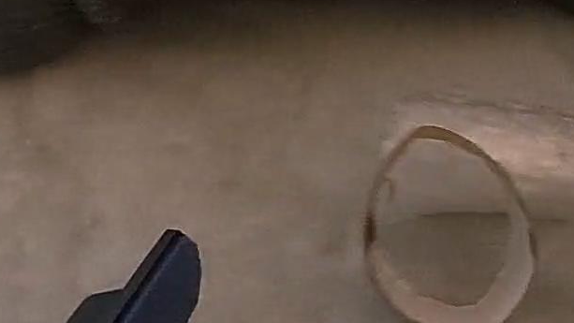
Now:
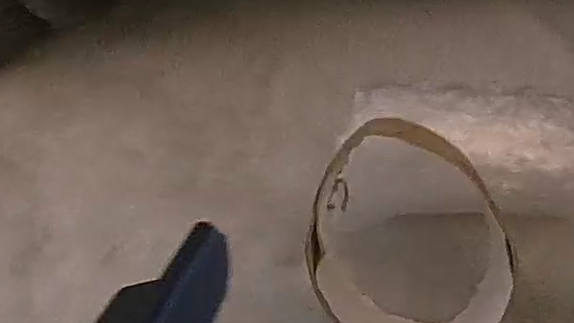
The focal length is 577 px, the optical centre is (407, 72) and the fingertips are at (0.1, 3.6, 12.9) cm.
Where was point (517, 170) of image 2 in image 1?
[536, 176]
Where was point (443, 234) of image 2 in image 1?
[466, 230]
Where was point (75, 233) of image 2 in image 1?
[120, 221]
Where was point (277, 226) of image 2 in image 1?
[318, 219]
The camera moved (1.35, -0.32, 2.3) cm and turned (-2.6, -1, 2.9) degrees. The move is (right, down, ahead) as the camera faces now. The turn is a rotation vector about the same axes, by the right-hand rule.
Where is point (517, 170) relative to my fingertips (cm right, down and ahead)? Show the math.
Match in image 1: (536, 176)
Lens distortion: small
Without the rotation = (536, 176) rotated by (2.6, 1, -2.9) degrees = (550, 143)
Disparity in x = 550 - 517 = 33 px
Pixels from centre = 550 - 407 = 143 px
Depth = (focal length * move right - pixels from centre * move ahead) / disparity = (577 * 1.35 - 143 * 2.3) / 33 = (778.95 - 328.9) / 33 = 450.05 / 33 = 13.6 cm
Right of the camera = (x - centre x) * depth / focal length = (517 - 407) * 13.6 / 577 = 2.6 cm
Down from the camera = (y - centre y) * depth / focal length = (170 - 72) * 13.6 / 577 = 2.3 cm
Offset = (right, down, depth) - fingertips = (2.6, 2.3, 13.6) - (0.1, 3.6, 12.9) = (2.5, -1.3, 0.7) cm
Is that point where the fingertips would close? maybe
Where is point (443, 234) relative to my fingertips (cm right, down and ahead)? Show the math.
Match in image 1: (466, 230)
Lens distortion: small
Without the rotation = (466, 230) rotated by (2.6, 1, -2.9) degrees = (483, 199)
Disparity in x = 483 - 443 = 40 px
Pixels from centre = 483 - 407 = 76 px
Depth = (focal length * move right - pixels from centre * move ahead) / disparity = (577 * 1.35 - 76 * 2.3) / 40 = (778.95 - 174.8) / 40 = 604.15 / 40 = 15.1 cm
Right of the camera ~ 1.0 cm
Down from the camera ~ 4.4 cm
Offset = (right, down, depth) - fingertips = (1.0, 4.4, 15.1) - (0.1, 3.6, 12.9) = (0.9, 0.8, 2.2) cm
Is that point where the fingertips would close? no
